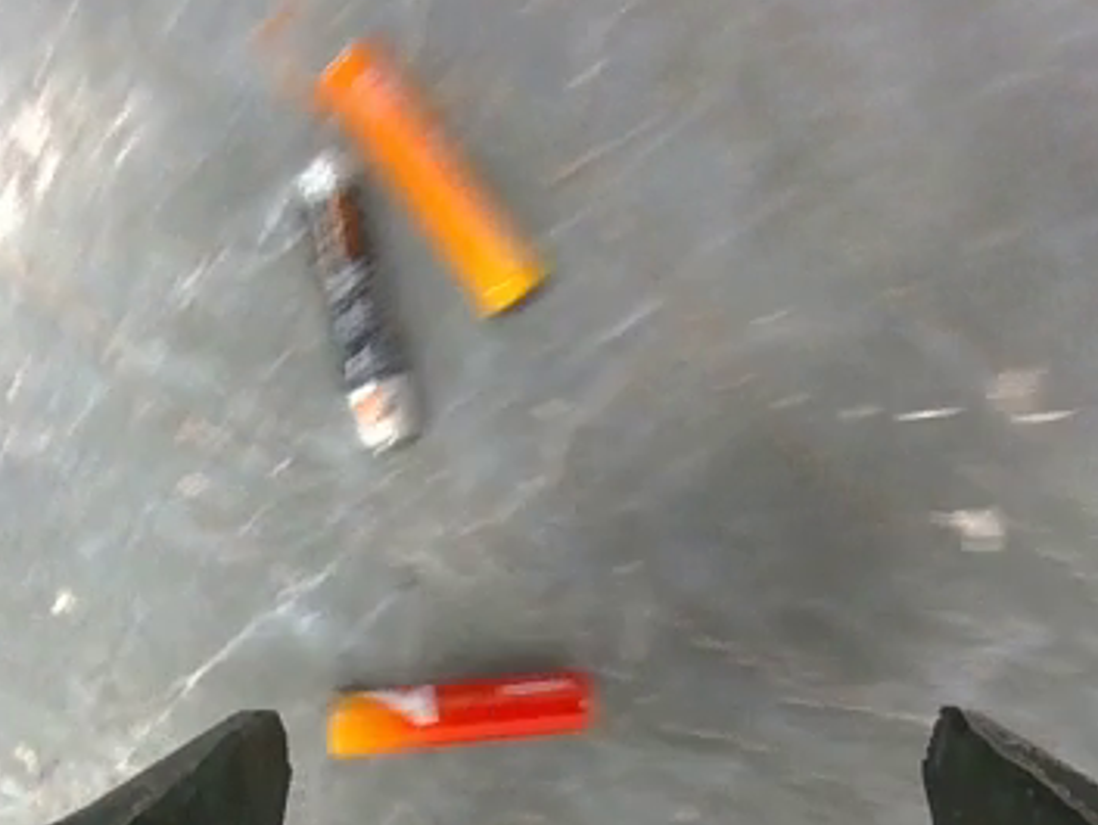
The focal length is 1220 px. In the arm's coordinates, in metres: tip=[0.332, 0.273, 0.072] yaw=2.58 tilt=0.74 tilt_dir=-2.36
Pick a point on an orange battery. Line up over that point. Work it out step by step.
Orange battery: at (359, 88)
Spot straight below the gripper: (530, 637)
Error right in the picture ≈ -0.026 m
Error up in the picture ≈ 0.084 m
Picture right, in the arm's axes = (cos(yaw), sin(yaw)) = (cos(2.58), sin(2.58)) = (-0.846, 0.533)
Picture up, in the arm's axes = (-sin(yaw), cos(yaw)) = (-0.533, -0.846)
Move = error right × picture right + error up × picture up = -0.026 × (-0.846, 0.533) + 0.084 × (-0.533, -0.846) = (-0.023, -0.085) m
Target = tip + move = (0.332, 0.273) + (-0.023, -0.085) = (0.309, 0.188) m
Distance to move = √((-0.023)² + (-0.085)²) = 0.088 m
Lined up before the move (within 0.02 m)? 0.088 ≥ 0.02, so no
